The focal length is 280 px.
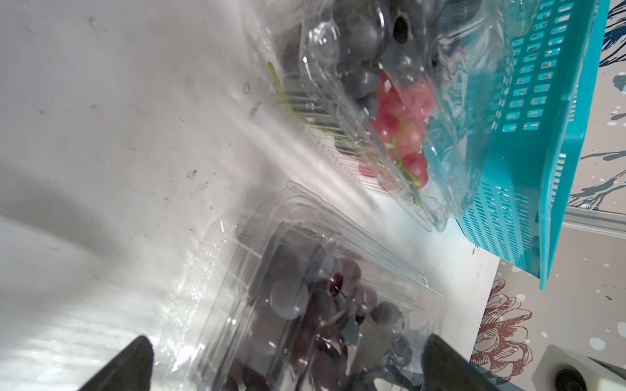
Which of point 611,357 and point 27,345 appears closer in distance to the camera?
point 27,345

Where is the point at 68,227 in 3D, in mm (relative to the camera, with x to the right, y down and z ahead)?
(-87, 11, 91)

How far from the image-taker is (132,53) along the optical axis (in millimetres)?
95

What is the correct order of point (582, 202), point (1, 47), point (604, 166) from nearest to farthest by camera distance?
point (1, 47) < point (604, 166) < point (582, 202)

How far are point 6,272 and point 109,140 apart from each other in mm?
51

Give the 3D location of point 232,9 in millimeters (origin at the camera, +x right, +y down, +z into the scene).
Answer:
(-36, -79, 120)

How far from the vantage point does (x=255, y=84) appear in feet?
0.45

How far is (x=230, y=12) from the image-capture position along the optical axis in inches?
4.71

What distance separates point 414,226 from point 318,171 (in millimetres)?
182

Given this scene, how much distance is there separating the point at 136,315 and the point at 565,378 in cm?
23.1

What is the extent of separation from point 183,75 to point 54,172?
0.188ft

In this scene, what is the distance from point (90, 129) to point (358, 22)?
0.10 meters

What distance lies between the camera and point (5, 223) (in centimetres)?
7.8

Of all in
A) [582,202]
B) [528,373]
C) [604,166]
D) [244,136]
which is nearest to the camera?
[244,136]

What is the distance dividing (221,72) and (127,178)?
0.06 m

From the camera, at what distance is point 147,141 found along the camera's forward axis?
4.10 inches

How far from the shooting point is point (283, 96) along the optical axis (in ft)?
0.49

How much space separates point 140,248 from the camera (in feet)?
0.36

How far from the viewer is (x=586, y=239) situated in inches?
30.23

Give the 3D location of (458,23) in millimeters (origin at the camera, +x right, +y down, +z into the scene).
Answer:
(74, -83, 150)

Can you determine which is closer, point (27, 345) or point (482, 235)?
point (27, 345)

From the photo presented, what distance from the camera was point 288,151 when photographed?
0.16 meters

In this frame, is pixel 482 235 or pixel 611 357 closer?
pixel 482 235
